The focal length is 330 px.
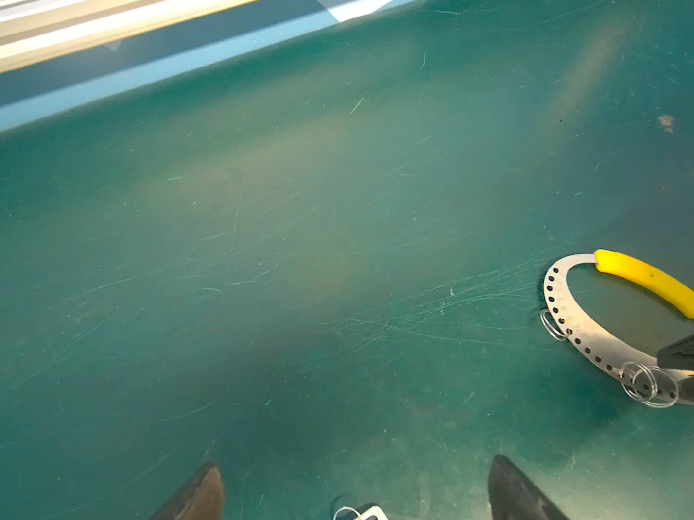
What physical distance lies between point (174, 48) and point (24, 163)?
170 mm

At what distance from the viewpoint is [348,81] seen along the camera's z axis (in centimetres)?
35.8

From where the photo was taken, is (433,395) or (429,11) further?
(429,11)

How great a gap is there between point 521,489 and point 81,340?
0.920 ft

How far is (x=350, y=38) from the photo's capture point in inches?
15.40

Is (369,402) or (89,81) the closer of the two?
(369,402)

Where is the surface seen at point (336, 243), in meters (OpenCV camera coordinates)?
(-0.008, -0.011, 0.266)

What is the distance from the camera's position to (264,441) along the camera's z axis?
0.200 metres

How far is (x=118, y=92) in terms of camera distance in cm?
35.0

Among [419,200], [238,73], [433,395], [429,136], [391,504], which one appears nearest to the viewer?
[391,504]

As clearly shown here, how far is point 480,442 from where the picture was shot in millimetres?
197

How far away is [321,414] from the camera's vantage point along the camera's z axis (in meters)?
0.207

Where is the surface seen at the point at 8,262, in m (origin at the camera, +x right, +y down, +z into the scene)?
(-0.265, 0.002, 0.263)

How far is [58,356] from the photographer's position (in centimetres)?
22.8

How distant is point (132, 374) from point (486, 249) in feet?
0.897

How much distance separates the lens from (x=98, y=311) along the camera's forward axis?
0.796ft

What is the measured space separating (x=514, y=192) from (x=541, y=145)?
0.063 meters

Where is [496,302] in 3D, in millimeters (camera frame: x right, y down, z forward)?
(112, 31, 241)

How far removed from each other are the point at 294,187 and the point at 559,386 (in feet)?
0.812

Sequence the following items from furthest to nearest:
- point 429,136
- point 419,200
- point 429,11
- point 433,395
1. point 429,11
2. point 429,136
3. point 419,200
4. point 433,395

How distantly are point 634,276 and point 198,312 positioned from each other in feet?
1.082

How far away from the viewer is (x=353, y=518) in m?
0.180
